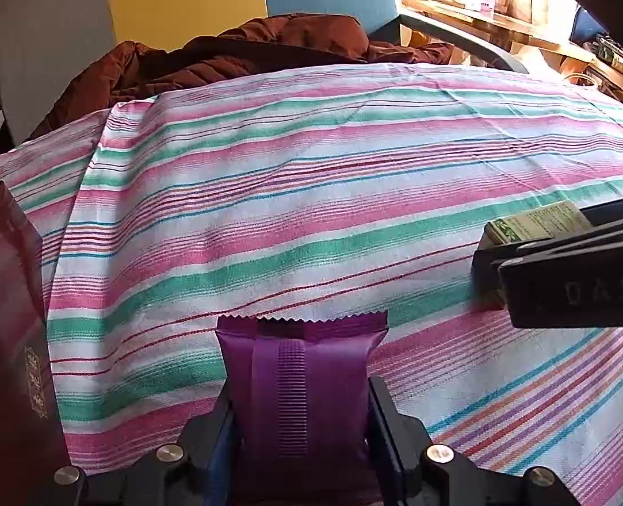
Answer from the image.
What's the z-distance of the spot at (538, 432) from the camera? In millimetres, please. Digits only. 105
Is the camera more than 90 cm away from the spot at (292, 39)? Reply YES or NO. NO
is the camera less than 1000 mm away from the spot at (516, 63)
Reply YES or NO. YES
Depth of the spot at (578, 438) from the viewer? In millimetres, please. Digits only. 100
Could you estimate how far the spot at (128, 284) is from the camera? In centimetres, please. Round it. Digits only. 16
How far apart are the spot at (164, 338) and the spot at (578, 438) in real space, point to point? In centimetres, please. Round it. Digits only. 18
